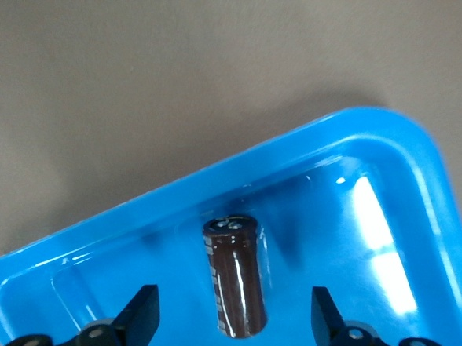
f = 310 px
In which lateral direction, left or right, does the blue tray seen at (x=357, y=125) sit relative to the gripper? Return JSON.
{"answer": "right"}

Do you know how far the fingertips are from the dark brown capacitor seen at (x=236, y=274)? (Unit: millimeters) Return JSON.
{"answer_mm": 25}

